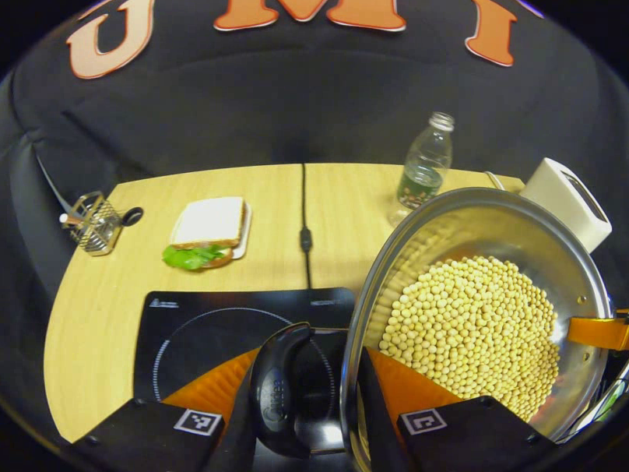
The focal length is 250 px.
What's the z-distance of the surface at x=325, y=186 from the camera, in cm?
~42.8 cm.

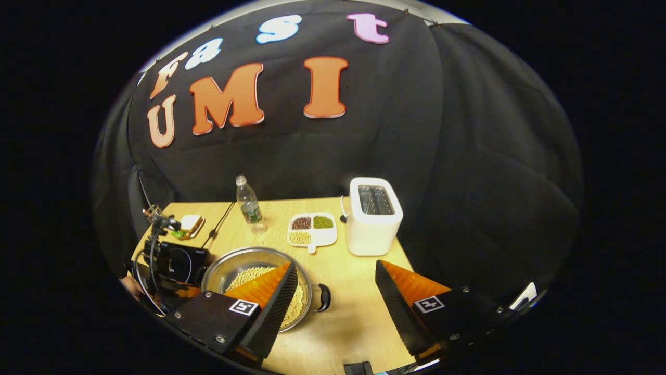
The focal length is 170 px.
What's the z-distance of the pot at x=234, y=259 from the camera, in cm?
~31.7 cm.

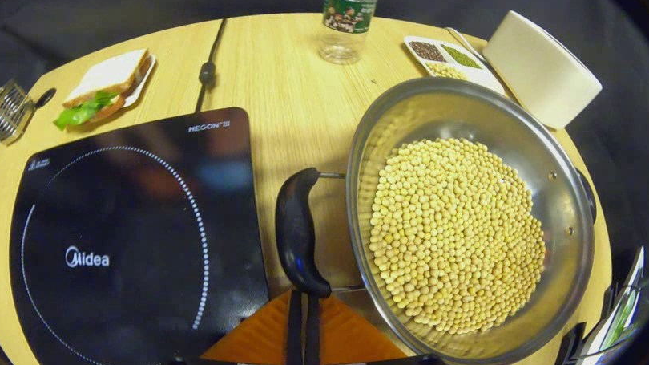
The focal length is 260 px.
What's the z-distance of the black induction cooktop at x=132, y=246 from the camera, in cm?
~10.9 cm.

